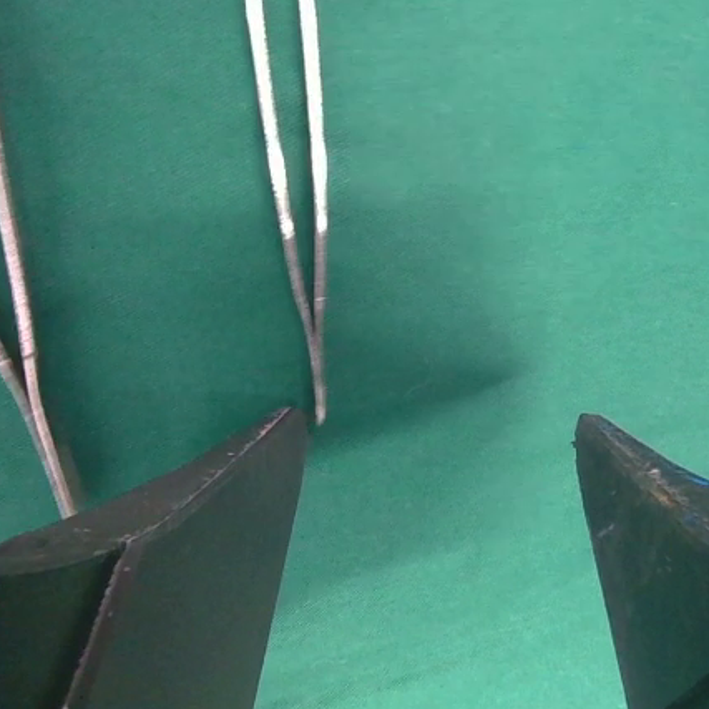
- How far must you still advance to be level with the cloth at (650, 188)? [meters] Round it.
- 0.05 m
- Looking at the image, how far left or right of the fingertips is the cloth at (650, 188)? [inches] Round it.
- right: 2 in
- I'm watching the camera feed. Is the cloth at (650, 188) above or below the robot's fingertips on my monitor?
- above
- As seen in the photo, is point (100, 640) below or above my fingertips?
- below
